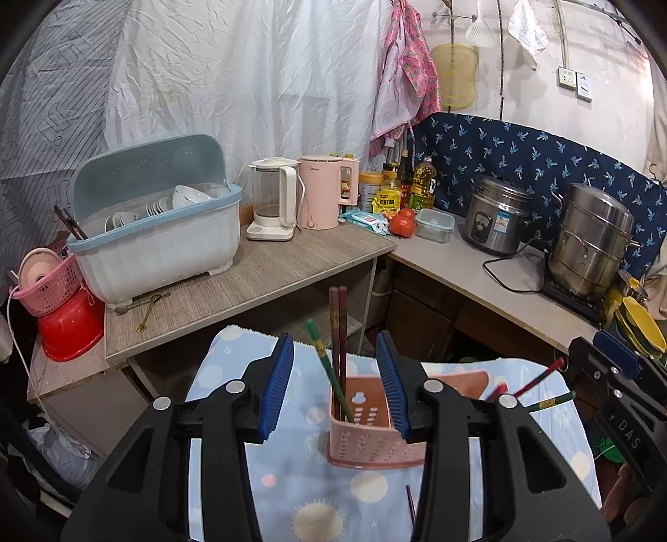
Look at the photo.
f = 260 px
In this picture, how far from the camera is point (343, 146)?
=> Roughly 39.0 inches.
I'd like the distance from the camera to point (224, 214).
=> Roughly 19.2 inches.
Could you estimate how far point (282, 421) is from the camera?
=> Roughly 13.1 inches.
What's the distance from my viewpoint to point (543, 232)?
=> Roughly 34.3 inches.
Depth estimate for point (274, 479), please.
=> Roughly 9.8 inches.
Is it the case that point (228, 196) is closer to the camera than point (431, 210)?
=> Yes.
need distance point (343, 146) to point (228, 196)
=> Roughly 27.1 inches.
